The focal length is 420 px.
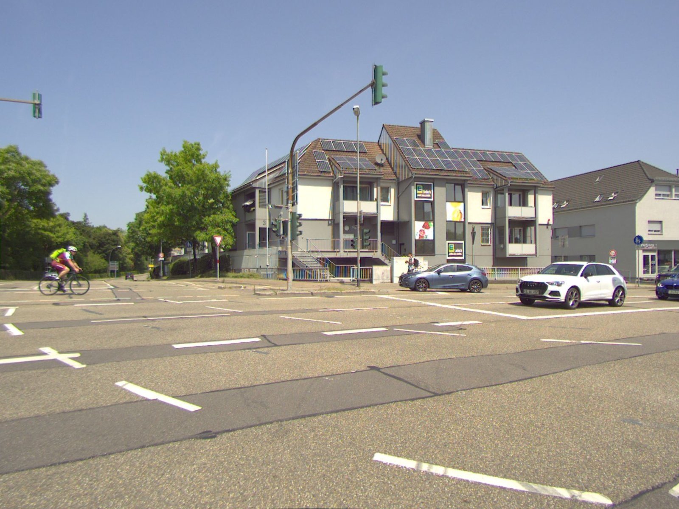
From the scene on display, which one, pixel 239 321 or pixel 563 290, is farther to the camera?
pixel 563 290

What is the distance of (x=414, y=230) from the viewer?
3295 cm

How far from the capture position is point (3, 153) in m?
44.8

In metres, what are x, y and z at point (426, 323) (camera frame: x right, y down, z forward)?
(2.00, 1.52, 9.76)

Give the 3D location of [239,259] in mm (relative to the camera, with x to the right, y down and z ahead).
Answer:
(-9304, 454, 38519)

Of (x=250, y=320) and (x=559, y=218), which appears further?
(x=559, y=218)

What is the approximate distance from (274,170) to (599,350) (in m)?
32.3

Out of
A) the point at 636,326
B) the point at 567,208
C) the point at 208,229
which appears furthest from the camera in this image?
the point at 567,208

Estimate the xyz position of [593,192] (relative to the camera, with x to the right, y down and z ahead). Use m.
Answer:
(28.31, -6.62, 48.64)

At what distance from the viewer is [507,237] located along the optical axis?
143ft

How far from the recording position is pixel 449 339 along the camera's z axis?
310 inches

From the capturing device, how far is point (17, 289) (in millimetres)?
15564

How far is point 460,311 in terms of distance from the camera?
12.1m

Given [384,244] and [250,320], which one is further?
[384,244]

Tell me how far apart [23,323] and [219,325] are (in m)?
3.91

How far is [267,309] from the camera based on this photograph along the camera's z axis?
11.1 metres

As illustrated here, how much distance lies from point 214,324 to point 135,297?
20.2 ft

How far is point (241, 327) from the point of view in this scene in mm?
8355

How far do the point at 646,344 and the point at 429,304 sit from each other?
6249mm

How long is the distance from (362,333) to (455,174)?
27929mm

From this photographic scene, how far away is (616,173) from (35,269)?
7658 cm

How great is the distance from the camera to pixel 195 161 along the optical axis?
105 ft

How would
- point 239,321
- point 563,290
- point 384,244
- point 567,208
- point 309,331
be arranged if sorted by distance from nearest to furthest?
point 309,331, point 239,321, point 563,290, point 384,244, point 567,208
